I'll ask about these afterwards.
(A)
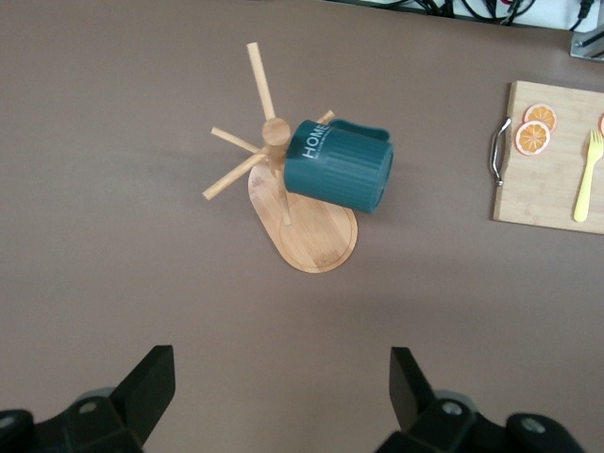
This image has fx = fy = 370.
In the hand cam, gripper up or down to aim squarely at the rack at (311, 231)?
up
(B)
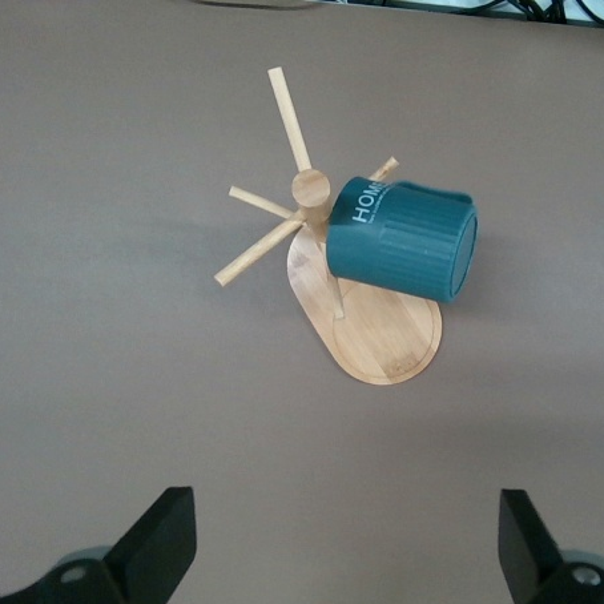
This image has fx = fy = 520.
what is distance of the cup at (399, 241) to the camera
37.1 cm
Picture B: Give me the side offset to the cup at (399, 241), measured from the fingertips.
right by 2.5 cm
